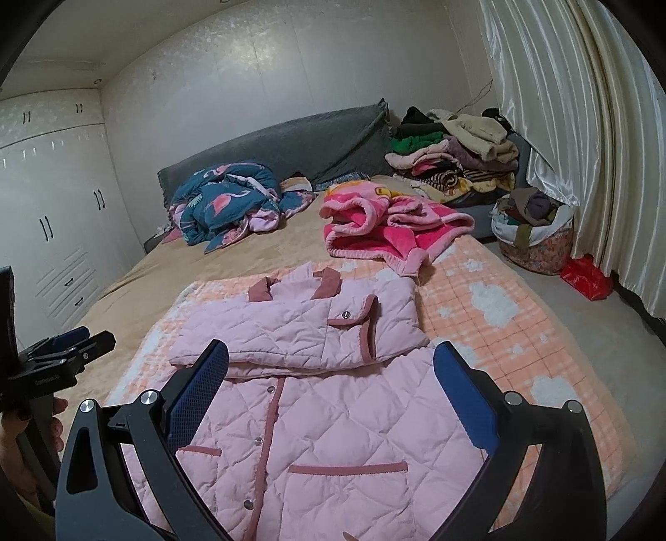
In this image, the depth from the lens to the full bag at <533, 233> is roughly 105.5 centimeters.
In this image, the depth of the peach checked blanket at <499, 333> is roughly 38.6 centimeters.
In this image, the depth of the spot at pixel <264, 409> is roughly 34.1 centimeters.
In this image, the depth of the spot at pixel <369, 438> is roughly 26.9 centimeters.
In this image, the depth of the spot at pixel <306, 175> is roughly 196.6 centimeters.
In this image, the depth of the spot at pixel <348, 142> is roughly 186.7 centimeters.
